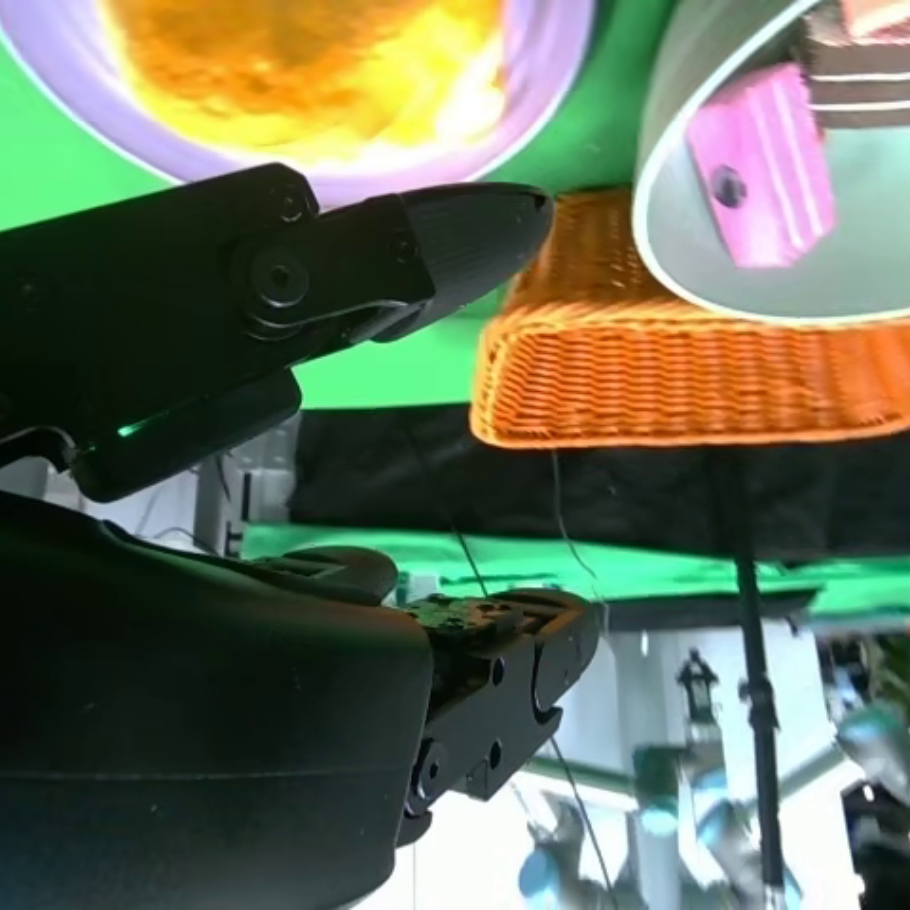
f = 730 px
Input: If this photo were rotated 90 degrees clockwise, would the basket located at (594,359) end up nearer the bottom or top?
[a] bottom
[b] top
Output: a
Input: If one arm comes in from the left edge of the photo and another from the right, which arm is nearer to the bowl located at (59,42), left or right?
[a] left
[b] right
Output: a
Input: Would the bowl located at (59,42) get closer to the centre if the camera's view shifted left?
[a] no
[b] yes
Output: b
